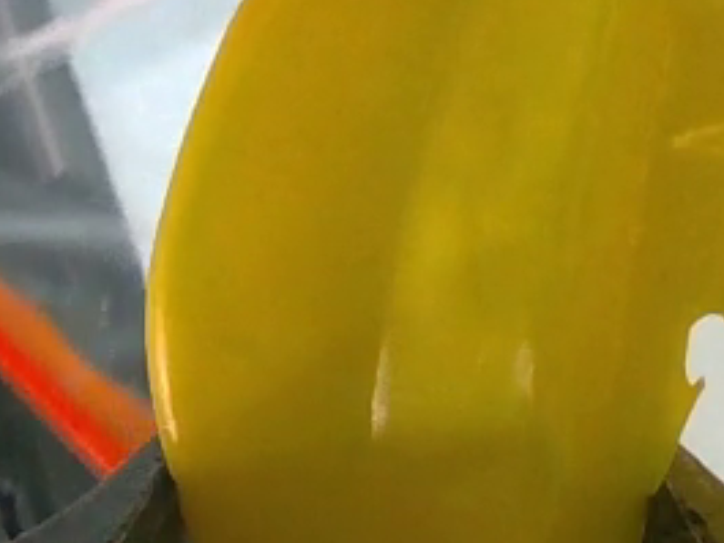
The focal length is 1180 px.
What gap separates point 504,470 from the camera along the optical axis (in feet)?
0.330

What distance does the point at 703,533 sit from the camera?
9.8cm

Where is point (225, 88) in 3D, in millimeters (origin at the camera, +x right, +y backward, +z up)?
(-13, -110, 17)

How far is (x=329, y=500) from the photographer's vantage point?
0.353 ft

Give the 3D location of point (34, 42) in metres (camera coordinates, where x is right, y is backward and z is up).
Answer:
(-0.116, -0.425, 0.081)

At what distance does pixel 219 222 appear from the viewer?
10.8 cm

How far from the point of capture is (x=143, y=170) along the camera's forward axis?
15.57 inches

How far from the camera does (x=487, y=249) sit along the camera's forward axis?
0.329 feet

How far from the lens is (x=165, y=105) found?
397 millimetres

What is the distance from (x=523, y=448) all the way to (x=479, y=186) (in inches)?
0.90

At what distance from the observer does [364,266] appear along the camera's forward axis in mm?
104

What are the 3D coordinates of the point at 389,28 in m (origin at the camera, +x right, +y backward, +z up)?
(0.003, -0.108, 0.022)

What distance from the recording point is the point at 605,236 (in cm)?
10.1

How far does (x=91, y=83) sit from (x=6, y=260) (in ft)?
0.221
